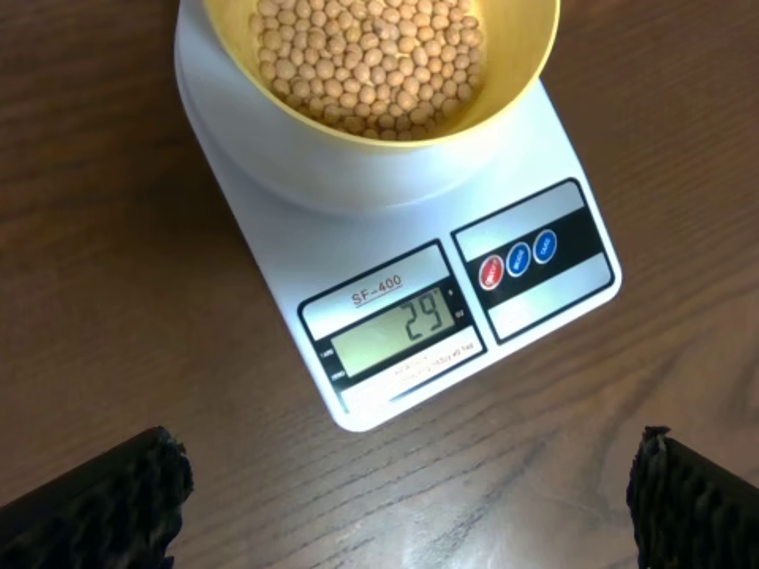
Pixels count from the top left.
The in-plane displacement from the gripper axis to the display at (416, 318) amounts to 0.1 cm right and 4.0 cm down.
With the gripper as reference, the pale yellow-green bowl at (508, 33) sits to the right.
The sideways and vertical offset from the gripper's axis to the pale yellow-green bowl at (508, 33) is 3.7 cm right and 7.2 cm up.
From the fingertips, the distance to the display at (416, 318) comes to 13.1 cm.
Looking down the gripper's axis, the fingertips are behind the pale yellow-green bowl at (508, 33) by 15.4 cm.
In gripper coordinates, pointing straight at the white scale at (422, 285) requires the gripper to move down.
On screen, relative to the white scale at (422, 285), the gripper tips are lower.
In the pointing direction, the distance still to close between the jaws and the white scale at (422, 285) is 13.1 cm.
